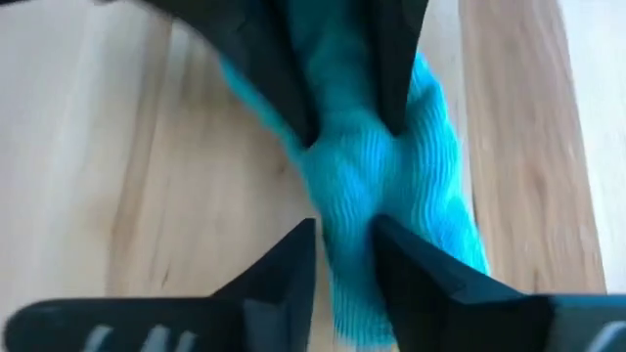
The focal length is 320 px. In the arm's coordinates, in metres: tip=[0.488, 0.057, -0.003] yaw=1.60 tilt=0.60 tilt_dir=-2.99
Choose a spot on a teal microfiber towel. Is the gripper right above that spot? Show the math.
Teal microfiber towel: pixel (375, 172)
Going straight down, the gripper lands at: (346, 231)
Gap right in the image ≈ 0.009 m
Gap up in the image ≈ 0.018 m
Image right, in the arm's axes = (cos(yaw), sin(yaw)) = (cos(1.60), sin(1.60)) = (-0.029, 1.000)
Image up, in the arm's axes = (-sin(yaw), cos(yaw)) = (-1.000, -0.029)
Move = gap right · image right + gap up · image up = 0.009 · (-0.029, 1.000) + 0.018 · (-1.000, -0.029) = (-0.018, 0.008) m
Target = tip + move = (0.488, 0.057) + (-0.018, 0.008) = (0.470, 0.065) m
Length of the move = √((-0.018)² + 0.008²) = 0.01970 m
Lined up (within 0.02 m)? 0.01970 < 0.02, so yes
